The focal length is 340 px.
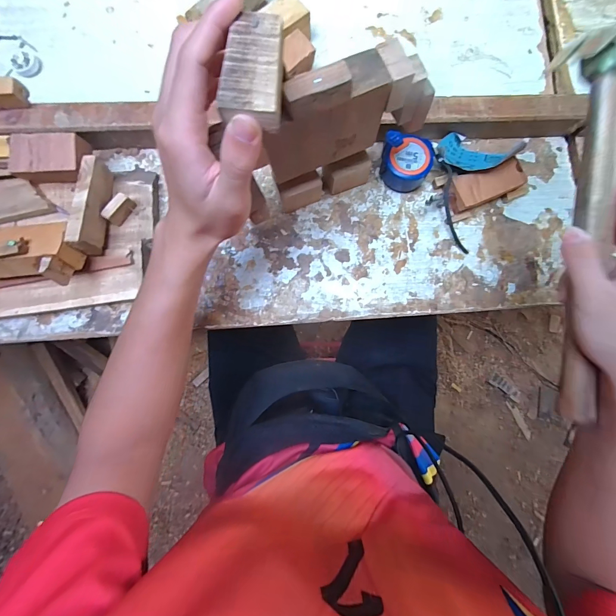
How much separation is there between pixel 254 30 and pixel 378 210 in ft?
0.889

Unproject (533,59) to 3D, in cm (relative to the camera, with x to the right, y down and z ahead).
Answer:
(33.0, -36.3, 44.2)

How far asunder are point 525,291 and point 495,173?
0.519 ft

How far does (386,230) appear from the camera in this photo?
42.6cm

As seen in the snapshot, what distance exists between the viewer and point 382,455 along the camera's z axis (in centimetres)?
45.9

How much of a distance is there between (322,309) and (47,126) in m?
0.365

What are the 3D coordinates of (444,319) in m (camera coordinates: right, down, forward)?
(0.488, 0.034, 1.170)

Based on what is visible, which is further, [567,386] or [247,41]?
[567,386]

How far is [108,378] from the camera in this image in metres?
0.332

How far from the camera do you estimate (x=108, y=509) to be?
0.979 ft

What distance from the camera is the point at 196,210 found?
24.0cm

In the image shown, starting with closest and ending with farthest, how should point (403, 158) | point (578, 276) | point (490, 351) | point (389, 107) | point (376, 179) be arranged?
point (578, 276) → point (389, 107) → point (403, 158) → point (376, 179) → point (490, 351)

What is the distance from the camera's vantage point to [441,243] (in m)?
0.425

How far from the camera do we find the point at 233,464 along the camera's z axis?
1.533ft

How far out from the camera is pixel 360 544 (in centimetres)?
33.9

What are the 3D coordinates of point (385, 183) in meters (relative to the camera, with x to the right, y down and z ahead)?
(0.104, -0.167, 0.427)

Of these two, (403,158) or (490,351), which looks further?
(490,351)

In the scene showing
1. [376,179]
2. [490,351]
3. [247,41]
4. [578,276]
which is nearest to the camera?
[247,41]

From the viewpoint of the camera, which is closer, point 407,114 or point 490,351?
point 407,114

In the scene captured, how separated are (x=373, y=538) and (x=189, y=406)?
922 mm

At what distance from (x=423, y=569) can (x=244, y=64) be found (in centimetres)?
41.3

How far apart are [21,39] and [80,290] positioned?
1.121ft

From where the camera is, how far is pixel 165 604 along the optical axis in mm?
254
